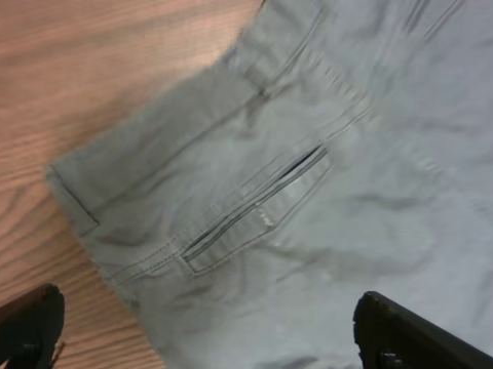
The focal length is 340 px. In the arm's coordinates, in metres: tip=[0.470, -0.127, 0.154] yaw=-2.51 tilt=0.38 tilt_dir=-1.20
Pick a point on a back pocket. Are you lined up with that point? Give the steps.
Back pocket: at (264, 211)
Going straight down, the gripper lands at: (189, 211)
Offset right in the picture: about 0.059 m
Offset up in the picture: about -0.001 m
Picture right, in the arm's axes = (cos(yaw), sin(yaw)) = (cos(-2.51), sin(-2.51)) = (-0.807, -0.590)
Picture up, in the arm's axes = (-sin(yaw), cos(yaw)) = (0.590, -0.807)
Move = offset right * picture right + offset up * picture up = 0.059 * (-0.807, -0.590) + (-0.001) * (0.590, -0.807) = (-0.048, -0.034) m
Target = tip + move = (0.470, -0.127) + (-0.048, -0.034) = (0.422, -0.161) m
Length of the move = sqrt((-0.048)^2 + (-0.034)^2) = 0.059 m
Lined up (within 0.02 m)? 0.059 >= 0.02, so no
